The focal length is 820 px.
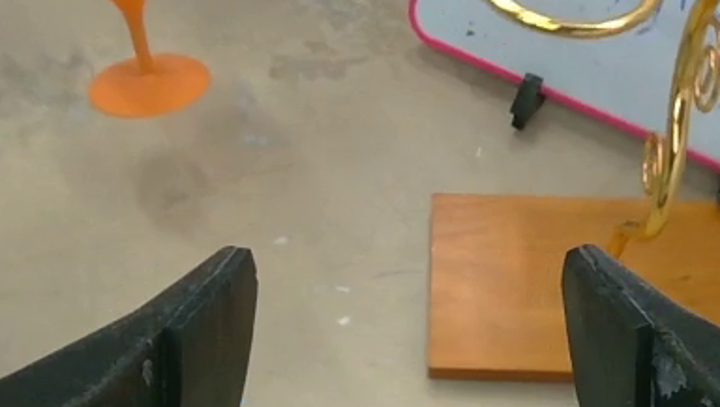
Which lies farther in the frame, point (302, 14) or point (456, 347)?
point (302, 14)

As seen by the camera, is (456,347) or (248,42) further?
(248,42)

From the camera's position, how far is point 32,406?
0.080 m

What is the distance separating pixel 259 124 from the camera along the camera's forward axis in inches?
23.56

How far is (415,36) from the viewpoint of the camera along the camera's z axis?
63.6 centimetres

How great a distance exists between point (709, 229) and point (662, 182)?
6.94 inches

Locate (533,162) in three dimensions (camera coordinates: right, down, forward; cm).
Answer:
(12.3, -2.9, 56.9)

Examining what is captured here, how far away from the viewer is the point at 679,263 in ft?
1.641

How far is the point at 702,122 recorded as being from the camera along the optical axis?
0.523m

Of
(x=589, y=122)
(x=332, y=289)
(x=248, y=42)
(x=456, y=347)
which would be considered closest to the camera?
(x=456, y=347)

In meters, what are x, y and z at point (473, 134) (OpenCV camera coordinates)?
(0.083, -0.050, 0.585)

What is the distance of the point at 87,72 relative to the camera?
2.075ft

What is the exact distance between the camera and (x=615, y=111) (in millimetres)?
547

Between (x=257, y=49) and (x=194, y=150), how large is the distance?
0.103 metres

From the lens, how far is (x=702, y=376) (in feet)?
0.274

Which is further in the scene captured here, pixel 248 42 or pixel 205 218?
pixel 248 42

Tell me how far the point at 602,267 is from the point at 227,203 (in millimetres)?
457

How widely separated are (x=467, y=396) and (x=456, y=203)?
0.405 feet

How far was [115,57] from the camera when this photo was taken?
2.097ft

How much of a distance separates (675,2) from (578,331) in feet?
1.447

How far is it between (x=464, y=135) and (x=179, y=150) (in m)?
0.204

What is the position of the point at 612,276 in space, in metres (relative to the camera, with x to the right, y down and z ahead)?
(0.038, 0.011, 0.119)

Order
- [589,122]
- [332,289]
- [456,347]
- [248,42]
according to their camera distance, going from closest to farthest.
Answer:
[456,347], [332,289], [589,122], [248,42]
